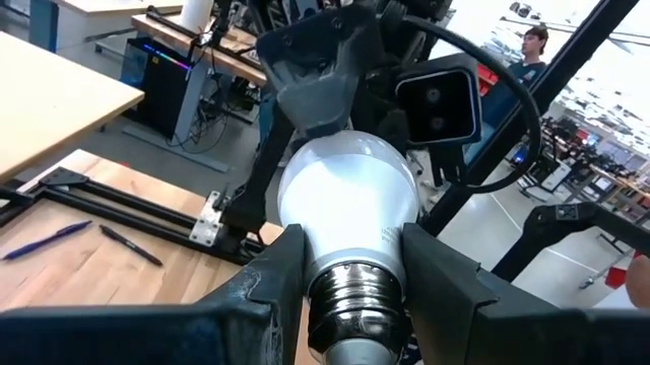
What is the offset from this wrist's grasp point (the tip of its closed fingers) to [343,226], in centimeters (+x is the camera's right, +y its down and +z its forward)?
(-0.5, -0.6, -0.7)

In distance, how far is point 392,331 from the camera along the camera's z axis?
0.084 m

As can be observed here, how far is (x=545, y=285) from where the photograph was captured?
3.407m

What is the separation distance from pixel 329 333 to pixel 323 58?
122mm

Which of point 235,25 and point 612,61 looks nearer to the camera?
point 235,25

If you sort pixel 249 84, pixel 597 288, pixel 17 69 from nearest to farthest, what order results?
pixel 17 69, pixel 249 84, pixel 597 288

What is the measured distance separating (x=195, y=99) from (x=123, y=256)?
1709 mm

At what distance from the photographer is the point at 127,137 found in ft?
7.141

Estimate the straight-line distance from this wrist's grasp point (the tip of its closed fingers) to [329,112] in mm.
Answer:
55

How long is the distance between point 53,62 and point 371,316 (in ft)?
4.401

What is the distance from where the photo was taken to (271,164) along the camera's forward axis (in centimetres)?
61.8

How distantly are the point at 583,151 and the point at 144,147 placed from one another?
516.7 centimetres

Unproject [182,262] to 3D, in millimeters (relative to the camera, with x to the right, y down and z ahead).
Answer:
(-295, 155, 667)

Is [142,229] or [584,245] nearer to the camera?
[142,229]

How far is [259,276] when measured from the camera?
0.070 meters

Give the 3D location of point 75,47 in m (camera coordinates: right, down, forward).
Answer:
(-1.948, -1.078, 2.518)

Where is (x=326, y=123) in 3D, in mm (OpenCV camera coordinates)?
(0, -25, 130)

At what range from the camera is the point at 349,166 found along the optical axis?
118mm

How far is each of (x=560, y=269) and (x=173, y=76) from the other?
14.876 feet

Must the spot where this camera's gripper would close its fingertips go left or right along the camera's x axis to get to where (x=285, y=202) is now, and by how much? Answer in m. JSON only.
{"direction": "left", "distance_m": 0.026}

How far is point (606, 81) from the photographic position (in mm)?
4087

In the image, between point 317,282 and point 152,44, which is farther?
point 152,44

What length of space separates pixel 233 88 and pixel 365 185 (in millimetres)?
3233

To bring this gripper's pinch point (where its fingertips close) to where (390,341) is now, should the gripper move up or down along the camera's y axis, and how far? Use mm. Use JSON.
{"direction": "down", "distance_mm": 20}

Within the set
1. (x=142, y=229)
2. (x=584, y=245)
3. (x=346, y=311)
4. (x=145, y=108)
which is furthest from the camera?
(x=584, y=245)

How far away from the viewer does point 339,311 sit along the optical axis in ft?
0.279

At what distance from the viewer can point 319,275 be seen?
3.75 inches
